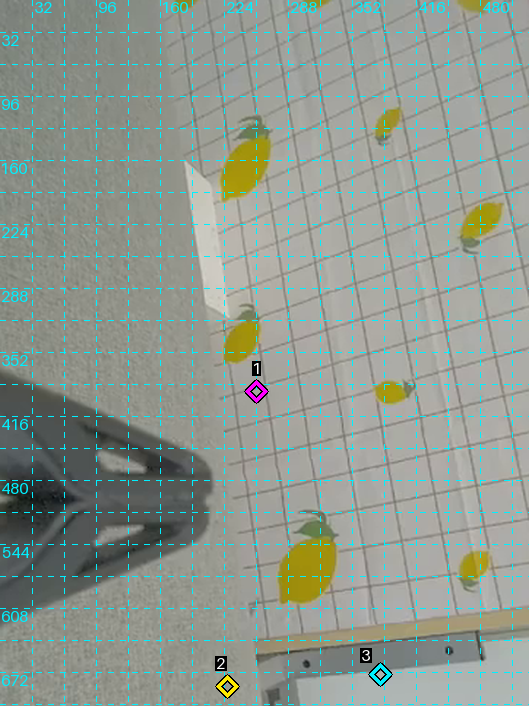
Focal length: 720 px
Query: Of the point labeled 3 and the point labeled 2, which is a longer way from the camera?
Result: the point labeled 3
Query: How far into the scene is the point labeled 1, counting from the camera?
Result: 102.2 cm
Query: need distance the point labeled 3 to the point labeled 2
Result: 73.5 cm
